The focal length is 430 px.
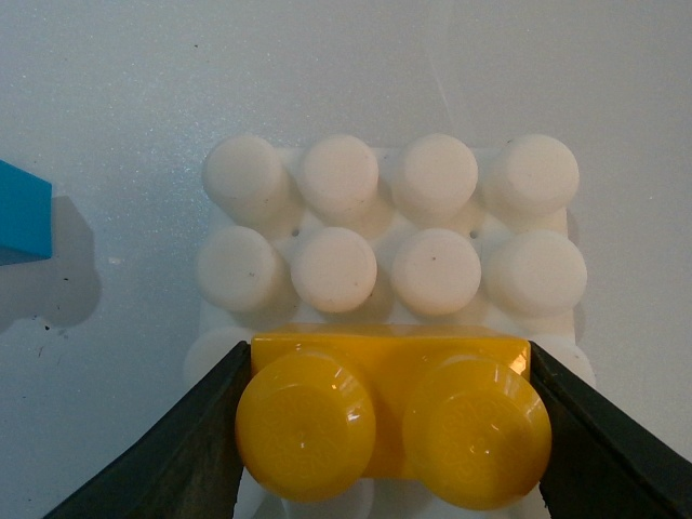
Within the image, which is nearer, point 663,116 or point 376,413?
point 376,413

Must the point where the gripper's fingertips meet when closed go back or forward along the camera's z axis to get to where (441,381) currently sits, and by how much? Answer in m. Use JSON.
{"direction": "back", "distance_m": 0.024}

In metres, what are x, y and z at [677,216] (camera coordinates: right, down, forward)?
(0.116, -0.017, 0.149)

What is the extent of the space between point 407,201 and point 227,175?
0.188ft

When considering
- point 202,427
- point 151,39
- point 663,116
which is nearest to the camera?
point 202,427

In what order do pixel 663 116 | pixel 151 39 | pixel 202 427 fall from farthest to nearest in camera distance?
pixel 151 39
pixel 663 116
pixel 202 427

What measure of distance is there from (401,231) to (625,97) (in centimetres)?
10.2

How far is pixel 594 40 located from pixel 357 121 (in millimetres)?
97

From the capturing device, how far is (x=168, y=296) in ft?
0.512

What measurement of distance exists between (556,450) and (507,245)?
6.4cm

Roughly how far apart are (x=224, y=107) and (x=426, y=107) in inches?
3.10

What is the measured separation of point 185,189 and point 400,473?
12.7 centimetres

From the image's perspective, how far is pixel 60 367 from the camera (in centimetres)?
15.4

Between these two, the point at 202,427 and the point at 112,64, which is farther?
the point at 112,64

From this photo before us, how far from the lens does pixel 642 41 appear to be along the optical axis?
0.163 m

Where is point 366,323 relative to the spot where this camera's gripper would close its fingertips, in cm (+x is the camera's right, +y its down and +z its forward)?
(-0.2, -0.4, 3.1)

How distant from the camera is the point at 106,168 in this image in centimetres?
16.8

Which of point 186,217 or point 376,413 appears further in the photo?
point 186,217

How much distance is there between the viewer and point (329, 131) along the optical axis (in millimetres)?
164

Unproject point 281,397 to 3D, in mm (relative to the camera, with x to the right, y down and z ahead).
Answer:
(-11, 23, 75)

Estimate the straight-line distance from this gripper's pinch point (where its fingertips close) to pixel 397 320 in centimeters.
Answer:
3.3

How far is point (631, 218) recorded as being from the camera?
5.92 inches

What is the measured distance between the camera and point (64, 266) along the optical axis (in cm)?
16.1

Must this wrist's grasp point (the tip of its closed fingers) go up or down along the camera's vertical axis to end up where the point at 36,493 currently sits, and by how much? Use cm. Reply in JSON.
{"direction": "down", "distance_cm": 5.6}

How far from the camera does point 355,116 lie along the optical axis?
0.165 meters

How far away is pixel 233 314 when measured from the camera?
0.135 m

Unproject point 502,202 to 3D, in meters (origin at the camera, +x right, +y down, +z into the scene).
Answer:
(0.049, -0.020, 0.135)
